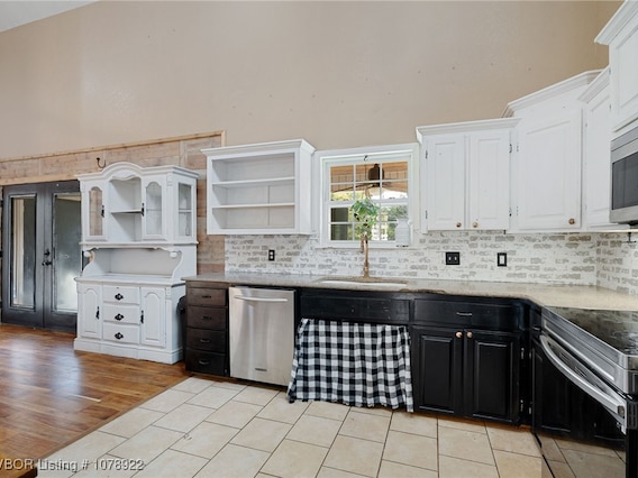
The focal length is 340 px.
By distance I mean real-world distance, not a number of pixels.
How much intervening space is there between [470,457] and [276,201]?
2725 millimetres

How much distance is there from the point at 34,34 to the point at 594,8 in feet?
22.8

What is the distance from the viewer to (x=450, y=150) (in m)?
2.75

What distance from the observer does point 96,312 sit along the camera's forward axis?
13.0ft

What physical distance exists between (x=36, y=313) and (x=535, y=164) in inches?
251

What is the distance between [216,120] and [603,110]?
356 centimetres

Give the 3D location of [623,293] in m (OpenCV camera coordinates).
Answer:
(2.06, 0.37, 2.23)

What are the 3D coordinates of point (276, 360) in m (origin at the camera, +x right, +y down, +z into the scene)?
(-0.35, 1.03, 2.90)

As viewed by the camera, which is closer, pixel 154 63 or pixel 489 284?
pixel 489 284

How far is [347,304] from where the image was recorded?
2692 mm

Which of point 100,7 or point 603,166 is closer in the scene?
point 603,166

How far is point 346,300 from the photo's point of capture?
2694 millimetres

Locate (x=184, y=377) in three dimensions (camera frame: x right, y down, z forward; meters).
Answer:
(-1.26, 1.30, 3.23)

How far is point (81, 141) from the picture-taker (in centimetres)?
471

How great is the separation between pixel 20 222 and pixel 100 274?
79.5 inches

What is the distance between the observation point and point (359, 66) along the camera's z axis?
3373mm

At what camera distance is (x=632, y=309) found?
5.50ft

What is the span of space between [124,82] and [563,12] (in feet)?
15.9

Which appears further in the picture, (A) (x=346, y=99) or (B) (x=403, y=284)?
(A) (x=346, y=99)

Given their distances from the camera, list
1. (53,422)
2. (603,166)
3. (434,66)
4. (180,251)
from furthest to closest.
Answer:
(180,251) > (434,66) > (53,422) > (603,166)

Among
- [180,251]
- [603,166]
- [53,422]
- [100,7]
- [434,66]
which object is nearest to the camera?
[603,166]

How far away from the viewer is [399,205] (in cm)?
332

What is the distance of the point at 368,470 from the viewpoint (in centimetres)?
189
